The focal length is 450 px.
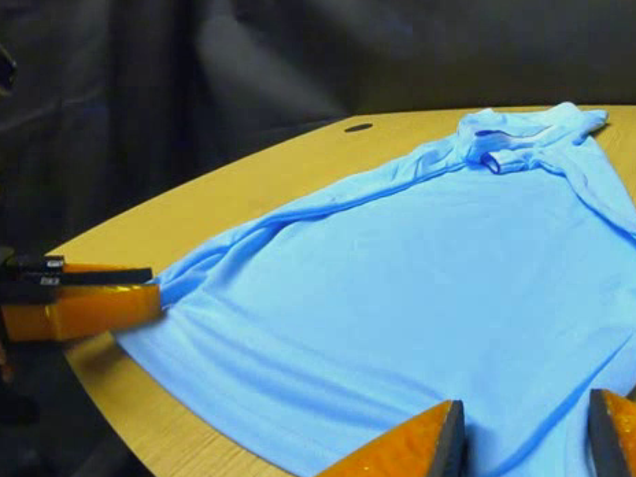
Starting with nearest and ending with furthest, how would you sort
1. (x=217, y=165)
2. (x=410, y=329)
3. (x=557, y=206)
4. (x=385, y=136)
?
(x=410, y=329), (x=557, y=206), (x=385, y=136), (x=217, y=165)

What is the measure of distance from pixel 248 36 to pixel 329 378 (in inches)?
39.76

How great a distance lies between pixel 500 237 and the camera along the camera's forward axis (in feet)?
0.859

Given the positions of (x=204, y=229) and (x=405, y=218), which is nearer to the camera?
(x=405, y=218)

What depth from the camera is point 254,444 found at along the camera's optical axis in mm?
169

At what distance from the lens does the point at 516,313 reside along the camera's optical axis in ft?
0.624

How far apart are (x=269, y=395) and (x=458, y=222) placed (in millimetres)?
190

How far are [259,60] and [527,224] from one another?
2.936 feet

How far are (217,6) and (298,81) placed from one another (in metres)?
0.359

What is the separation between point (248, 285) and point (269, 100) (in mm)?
804

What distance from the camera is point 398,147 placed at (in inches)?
22.16

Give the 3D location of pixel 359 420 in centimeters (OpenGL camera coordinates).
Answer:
(1.0, -8.1, -16.4)

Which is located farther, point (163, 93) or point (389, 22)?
point (163, 93)

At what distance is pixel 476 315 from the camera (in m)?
0.200

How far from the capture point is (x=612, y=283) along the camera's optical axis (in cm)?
18.0

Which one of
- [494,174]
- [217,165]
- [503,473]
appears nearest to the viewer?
[503,473]

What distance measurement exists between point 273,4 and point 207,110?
13.41 inches

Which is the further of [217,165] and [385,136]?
[217,165]

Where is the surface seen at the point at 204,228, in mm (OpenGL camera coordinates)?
(-123, 10, -457)

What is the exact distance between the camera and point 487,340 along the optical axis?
181mm

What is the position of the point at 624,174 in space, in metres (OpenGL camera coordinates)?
(0.248, 0.061, -0.293)

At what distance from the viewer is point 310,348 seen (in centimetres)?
21.9

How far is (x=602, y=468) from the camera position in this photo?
0.089 meters
